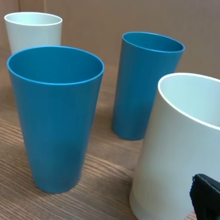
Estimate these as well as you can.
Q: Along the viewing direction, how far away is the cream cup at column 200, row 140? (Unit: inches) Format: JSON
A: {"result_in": 5.8}
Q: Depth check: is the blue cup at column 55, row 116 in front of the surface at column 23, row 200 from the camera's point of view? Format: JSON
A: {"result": true}
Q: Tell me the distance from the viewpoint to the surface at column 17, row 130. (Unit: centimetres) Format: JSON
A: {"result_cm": 33.3}
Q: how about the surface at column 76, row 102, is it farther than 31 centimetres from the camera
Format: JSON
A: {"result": false}
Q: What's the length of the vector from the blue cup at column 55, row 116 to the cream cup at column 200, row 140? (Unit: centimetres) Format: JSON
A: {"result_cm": 11.6}
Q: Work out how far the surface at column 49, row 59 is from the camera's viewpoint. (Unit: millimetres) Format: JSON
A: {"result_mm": 224}
